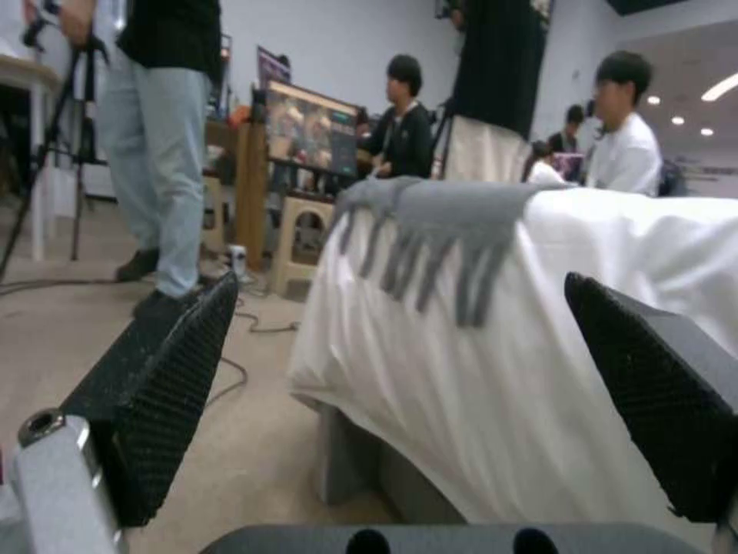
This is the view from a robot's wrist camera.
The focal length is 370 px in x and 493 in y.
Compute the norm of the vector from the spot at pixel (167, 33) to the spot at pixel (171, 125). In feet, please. About 0.8 feet
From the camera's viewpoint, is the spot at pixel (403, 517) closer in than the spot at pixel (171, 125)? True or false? True
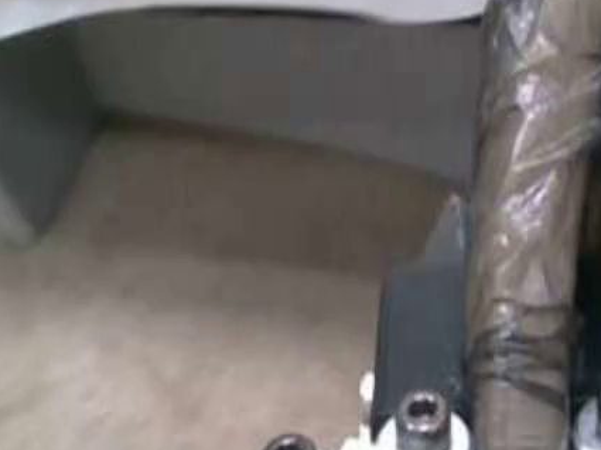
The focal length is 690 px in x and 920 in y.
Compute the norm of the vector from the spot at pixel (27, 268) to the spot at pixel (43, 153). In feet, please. About 0.3 feet
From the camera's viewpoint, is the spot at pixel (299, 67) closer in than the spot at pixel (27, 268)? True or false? True
